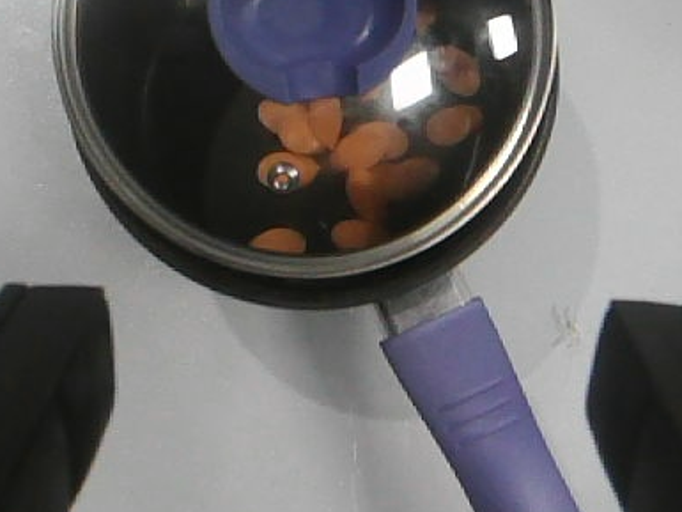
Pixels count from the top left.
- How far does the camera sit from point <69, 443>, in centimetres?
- 9.5 centimetres
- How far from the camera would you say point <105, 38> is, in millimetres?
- 311 millimetres
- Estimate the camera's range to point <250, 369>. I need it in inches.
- 14.9 inches
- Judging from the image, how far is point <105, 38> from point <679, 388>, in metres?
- 0.266 metres
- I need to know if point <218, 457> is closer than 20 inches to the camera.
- yes
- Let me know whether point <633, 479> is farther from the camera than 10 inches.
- no
